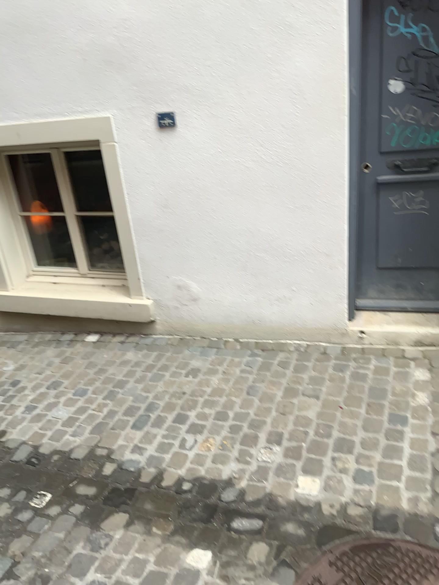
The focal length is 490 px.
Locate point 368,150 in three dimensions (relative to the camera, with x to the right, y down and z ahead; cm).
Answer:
(80, -72, 261)

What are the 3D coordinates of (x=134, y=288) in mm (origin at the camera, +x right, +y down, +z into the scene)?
(-563, 12, 3291)

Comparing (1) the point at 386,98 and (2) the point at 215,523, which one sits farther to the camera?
(1) the point at 386,98

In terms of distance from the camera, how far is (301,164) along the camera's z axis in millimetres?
2549

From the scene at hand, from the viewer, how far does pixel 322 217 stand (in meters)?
2.62

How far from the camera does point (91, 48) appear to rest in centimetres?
268

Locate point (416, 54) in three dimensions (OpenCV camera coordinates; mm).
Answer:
(961, -1125, 2375)

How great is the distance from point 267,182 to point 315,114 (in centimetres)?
43

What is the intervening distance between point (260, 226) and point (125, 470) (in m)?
1.46

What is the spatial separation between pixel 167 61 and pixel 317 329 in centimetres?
171

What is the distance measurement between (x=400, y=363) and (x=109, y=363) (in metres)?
1.78

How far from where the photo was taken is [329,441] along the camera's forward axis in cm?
226

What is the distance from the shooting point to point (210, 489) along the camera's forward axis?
2.12 meters

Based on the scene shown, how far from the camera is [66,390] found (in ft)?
9.71

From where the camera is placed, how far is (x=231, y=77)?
2.49 metres

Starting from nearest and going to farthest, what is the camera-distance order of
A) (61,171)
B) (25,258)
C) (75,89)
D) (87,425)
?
(87,425)
(75,89)
(61,171)
(25,258)

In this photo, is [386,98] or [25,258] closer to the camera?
[386,98]

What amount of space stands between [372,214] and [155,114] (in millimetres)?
1341

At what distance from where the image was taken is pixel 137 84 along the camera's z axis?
8.78 feet

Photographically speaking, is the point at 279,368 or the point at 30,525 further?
the point at 279,368

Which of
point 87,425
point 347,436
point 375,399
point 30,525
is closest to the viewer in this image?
point 30,525

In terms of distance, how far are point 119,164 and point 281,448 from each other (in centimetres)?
184

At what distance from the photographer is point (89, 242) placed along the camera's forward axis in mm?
3881
